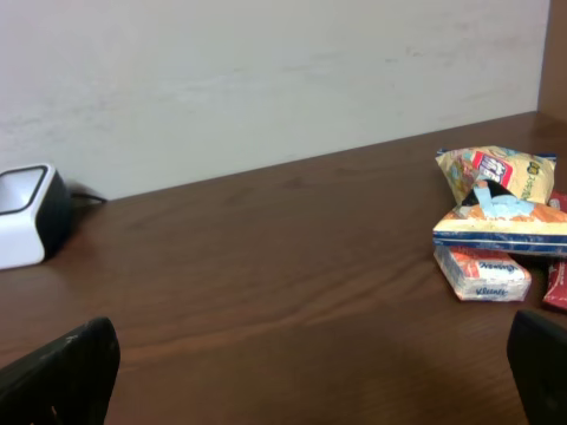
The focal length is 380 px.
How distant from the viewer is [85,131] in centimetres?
55.5

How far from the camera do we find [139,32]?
507mm

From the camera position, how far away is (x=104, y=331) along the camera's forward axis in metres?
0.089

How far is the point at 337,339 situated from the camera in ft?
1.002

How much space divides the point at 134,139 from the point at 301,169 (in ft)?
0.826

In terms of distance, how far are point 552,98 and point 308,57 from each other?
41.3cm

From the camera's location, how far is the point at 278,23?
52.8 centimetres

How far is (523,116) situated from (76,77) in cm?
70.1

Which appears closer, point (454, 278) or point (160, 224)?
point (454, 278)

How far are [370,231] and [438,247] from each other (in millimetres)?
98

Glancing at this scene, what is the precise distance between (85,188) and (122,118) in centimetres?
12.6

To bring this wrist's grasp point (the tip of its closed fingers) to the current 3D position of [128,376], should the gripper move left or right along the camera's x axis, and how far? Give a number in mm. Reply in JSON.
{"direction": "left", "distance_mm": 129}

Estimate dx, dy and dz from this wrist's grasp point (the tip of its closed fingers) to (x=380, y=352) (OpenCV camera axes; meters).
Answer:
(0.069, 0.072, 0.192)

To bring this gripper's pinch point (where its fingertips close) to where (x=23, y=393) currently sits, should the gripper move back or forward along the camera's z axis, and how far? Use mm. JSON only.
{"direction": "back", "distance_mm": 31}

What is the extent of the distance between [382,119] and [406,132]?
5.3 cm

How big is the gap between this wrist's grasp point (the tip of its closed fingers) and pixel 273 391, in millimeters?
204

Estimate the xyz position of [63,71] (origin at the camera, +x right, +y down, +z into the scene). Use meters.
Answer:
(-0.287, -0.185, 0.515)

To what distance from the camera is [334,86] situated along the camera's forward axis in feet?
1.908

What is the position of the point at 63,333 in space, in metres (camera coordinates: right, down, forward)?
(-0.204, 0.113, 0.367)

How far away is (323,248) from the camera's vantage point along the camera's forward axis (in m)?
0.412

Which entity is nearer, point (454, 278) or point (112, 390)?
point (112, 390)

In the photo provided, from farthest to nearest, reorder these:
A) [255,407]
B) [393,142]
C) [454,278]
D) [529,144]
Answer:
1. [393,142]
2. [529,144]
3. [454,278]
4. [255,407]

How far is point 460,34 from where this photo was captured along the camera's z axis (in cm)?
57.1

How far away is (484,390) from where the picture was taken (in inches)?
9.69

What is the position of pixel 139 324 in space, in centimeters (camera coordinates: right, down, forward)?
(-13.2, 10.3, 36.1)

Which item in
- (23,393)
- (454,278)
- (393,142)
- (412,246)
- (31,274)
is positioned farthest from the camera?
(393,142)
